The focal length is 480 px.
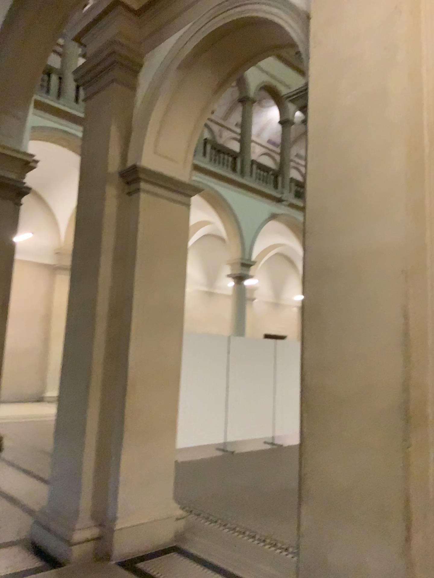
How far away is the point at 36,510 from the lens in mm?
4121

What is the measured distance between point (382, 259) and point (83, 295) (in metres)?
2.69

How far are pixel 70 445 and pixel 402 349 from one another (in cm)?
288

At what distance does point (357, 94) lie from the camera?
7.82 feet

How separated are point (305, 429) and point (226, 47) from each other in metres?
3.02

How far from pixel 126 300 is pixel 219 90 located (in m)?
2.04

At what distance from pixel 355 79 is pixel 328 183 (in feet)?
1.72

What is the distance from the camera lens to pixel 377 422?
2.10 metres

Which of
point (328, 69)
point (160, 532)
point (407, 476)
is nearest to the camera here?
point (407, 476)

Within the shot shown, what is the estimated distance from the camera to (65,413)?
3943 mm

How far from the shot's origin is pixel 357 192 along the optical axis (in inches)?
91.0

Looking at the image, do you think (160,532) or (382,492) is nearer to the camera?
(382,492)

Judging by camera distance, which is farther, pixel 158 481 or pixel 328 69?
pixel 158 481

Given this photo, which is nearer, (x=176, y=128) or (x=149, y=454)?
(x=149, y=454)

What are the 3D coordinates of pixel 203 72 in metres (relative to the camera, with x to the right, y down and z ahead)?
(-0.12, -1.83, 4.11)

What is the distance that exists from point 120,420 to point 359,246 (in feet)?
8.38

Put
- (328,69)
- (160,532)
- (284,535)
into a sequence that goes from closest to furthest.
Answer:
(328,69)
(160,532)
(284,535)

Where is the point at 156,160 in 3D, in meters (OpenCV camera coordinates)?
(-0.55, -1.12, 4.28)

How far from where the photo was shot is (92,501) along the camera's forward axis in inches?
151

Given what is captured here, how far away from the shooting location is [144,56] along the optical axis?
4352mm

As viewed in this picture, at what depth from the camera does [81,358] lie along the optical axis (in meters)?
3.98

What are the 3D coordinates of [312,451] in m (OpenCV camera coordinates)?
(0.44, 0.77, 2.28)

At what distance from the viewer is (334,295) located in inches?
91.6
